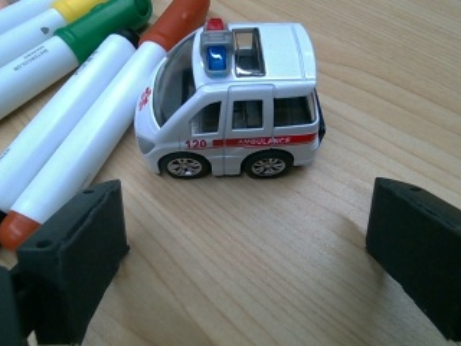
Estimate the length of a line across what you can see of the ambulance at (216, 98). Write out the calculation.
Physical size ≈ 5.8 cm
Endpoints: (139, 98), (317, 98)
Size in pixels = 317 − 139 = 178 px
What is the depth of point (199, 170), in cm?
10.9
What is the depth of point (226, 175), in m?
0.115
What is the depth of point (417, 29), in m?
0.155
